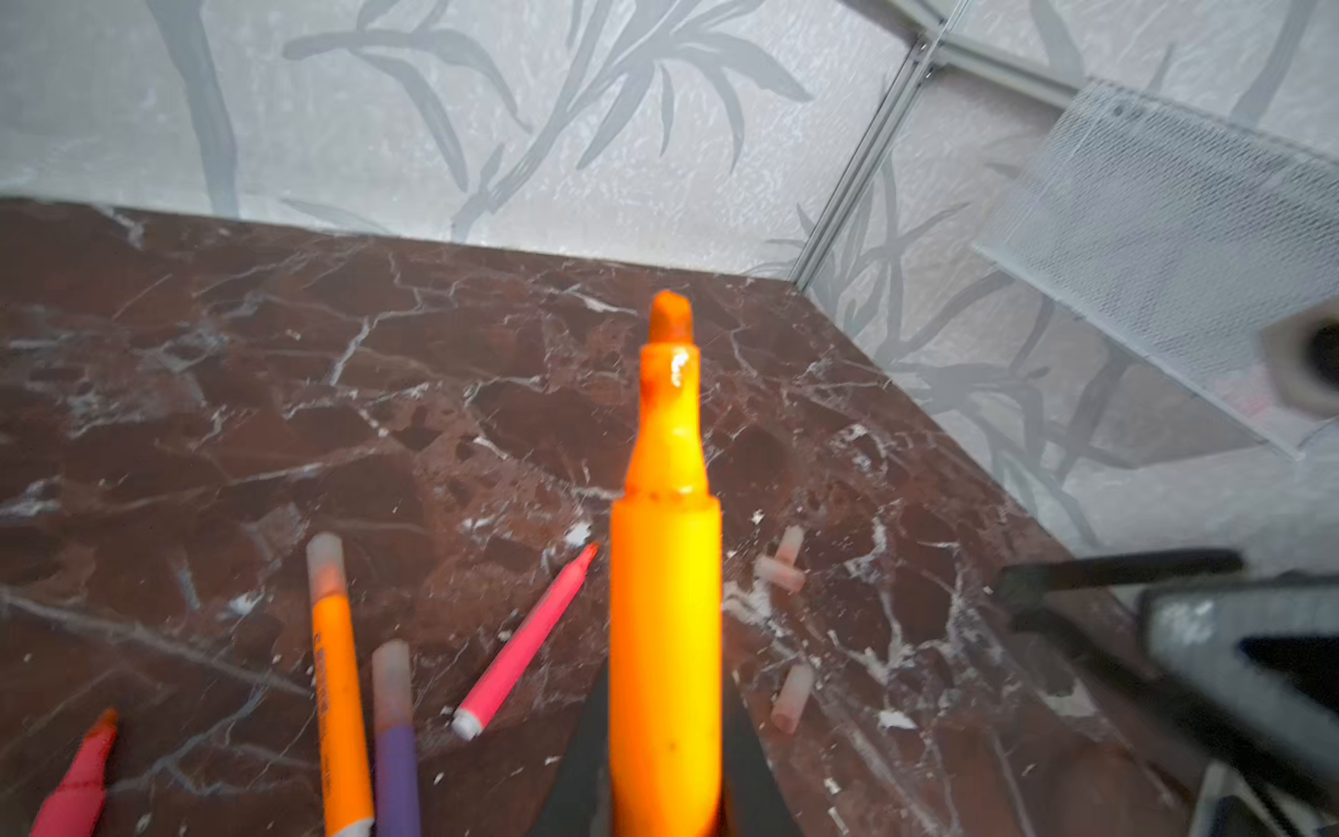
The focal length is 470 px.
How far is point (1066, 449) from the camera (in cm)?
61.1
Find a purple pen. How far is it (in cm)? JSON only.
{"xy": [392, 695], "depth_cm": 21.5}
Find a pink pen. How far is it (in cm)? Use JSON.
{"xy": [481, 704], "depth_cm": 22.3}
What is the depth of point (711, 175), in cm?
67.7
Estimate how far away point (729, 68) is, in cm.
59.2
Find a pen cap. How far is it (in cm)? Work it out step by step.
Position in the image: (328, 582)
Edges: (322, 533), (329, 595)
Size in pixels = √((329 - 322)² + (595 - 533)²) = 62 px
Actual size ≈ 3.2 cm
Depth = focal length × actual size / size in pixels = 470 × 3.2 / 62 = 24.3 cm
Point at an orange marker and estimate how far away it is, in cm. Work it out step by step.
Position in the image: (685, 667)
Edges: (611, 564), (720, 564)
Size in pixels = 720 - 611 = 109 px
Actual size ≈ 1.4 cm
Depth = focal length × actual size / size in pixels = 470 × 1.4 / 109 = 6.0 cm
